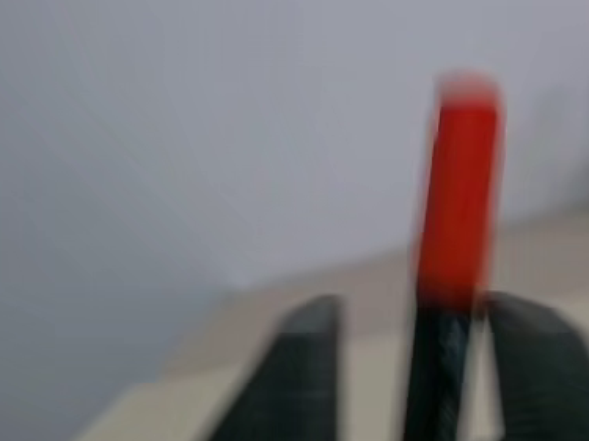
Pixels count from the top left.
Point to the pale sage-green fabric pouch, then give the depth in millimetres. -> not in this picture
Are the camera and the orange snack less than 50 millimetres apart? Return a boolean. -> orange snack not visible
Depth-wise, which is further back, the marker or the spot at pixel (30, 314)? -> the spot at pixel (30, 314)
